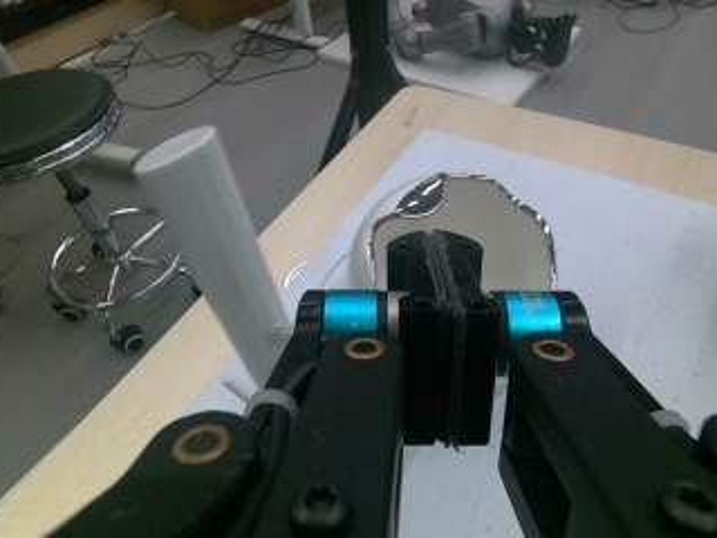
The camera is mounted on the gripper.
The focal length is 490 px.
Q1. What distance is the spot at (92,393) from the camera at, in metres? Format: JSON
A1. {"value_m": 1.08}

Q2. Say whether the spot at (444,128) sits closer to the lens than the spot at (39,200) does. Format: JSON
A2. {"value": true}

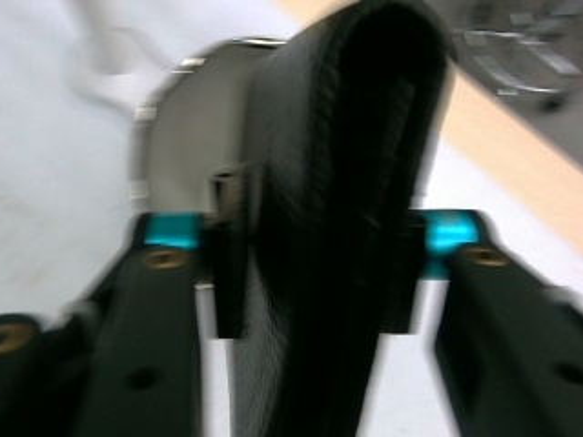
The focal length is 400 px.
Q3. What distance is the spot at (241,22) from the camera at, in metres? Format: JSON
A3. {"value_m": 0.30}

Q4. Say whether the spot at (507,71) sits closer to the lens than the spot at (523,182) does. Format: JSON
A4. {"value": false}

